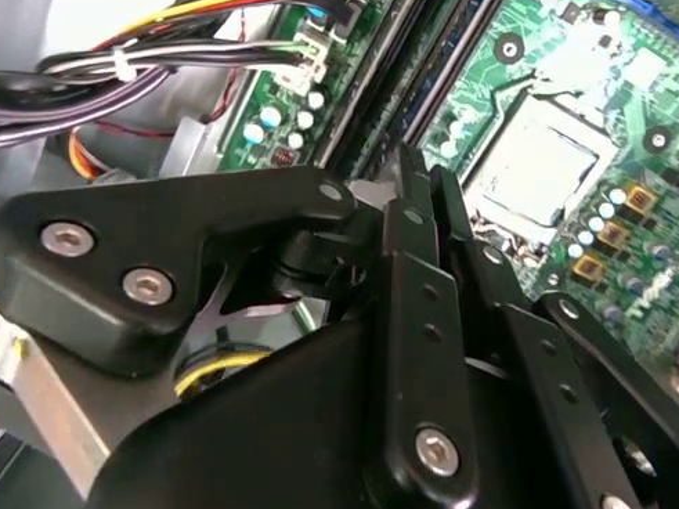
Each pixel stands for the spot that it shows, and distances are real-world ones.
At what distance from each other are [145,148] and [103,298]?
18.7 cm

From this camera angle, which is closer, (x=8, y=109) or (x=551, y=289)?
(x=8, y=109)

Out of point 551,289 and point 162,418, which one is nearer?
point 162,418

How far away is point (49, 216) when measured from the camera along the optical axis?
78mm

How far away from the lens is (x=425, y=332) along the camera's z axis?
8.6 cm

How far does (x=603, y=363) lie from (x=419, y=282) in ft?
0.140

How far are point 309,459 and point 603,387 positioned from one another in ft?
0.221

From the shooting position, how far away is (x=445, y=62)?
0.201 m

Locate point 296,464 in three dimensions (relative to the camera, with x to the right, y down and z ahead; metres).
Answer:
(-0.005, 0.024, 0.065)

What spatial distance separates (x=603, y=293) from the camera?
25.1cm

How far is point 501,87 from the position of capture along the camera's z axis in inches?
8.20

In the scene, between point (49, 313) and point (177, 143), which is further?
point (177, 143)

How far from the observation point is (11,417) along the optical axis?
0.286 ft

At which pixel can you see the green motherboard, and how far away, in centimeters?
[657,100], 20.8 centimeters

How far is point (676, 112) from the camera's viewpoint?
0.210m

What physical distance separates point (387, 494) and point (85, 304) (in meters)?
0.043

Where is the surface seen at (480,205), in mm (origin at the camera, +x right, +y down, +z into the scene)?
(60, -21, 228)

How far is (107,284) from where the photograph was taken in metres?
0.073

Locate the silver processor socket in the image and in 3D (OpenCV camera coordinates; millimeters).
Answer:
(538, 162), at (82, -38, 218)
